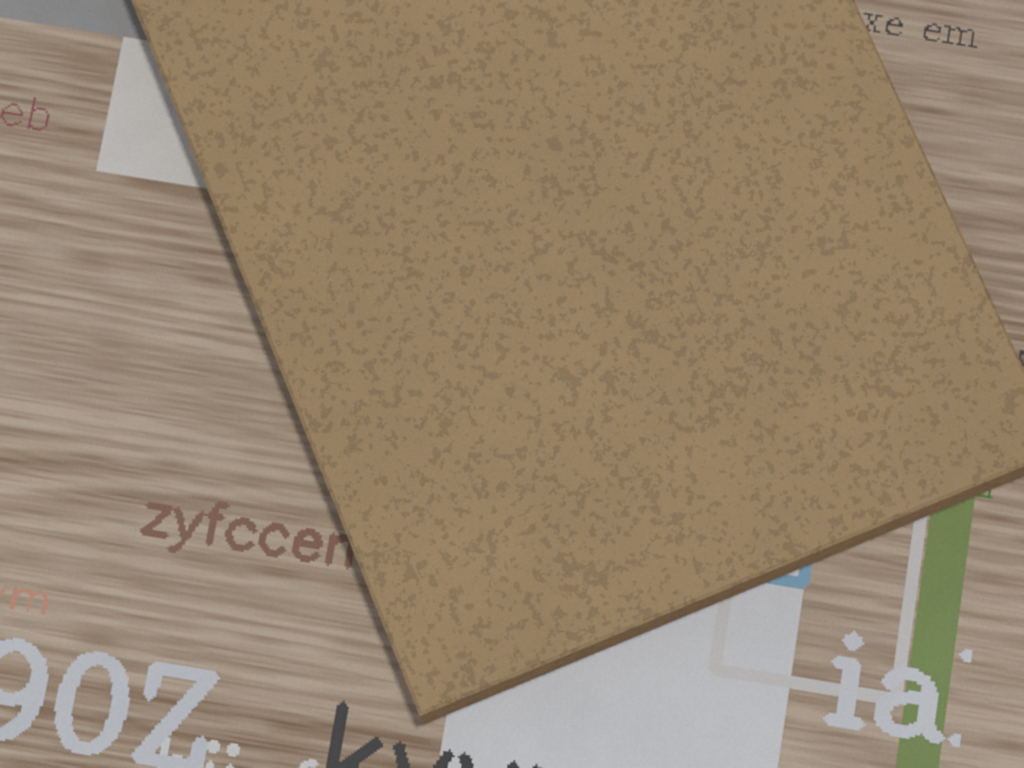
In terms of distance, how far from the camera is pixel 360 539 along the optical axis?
549mm

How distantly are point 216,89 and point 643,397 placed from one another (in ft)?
0.377

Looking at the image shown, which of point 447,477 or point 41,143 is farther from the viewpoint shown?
point 41,143

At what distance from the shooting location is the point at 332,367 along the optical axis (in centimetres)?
55.6

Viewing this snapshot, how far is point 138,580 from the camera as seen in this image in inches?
22.62

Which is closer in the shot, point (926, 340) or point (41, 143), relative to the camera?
point (926, 340)

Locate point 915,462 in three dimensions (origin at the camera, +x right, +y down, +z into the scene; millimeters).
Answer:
(85, 17, 551)

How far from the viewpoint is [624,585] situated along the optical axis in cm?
54.6

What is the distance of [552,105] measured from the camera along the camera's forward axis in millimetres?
567

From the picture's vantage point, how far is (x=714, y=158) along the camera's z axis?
22.20 inches

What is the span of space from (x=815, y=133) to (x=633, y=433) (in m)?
0.077

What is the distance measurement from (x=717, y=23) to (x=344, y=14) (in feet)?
0.268

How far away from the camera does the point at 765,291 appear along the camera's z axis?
0.558 m

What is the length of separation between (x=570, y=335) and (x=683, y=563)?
0.054 m

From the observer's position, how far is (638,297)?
558mm

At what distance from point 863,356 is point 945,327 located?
0.061ft

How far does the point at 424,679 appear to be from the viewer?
54.3cm

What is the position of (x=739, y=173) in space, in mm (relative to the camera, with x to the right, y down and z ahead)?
(49, -45, 563)

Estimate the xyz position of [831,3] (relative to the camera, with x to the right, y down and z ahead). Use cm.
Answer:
(7.0, -8.3, 57.1)

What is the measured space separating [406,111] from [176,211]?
62 mm
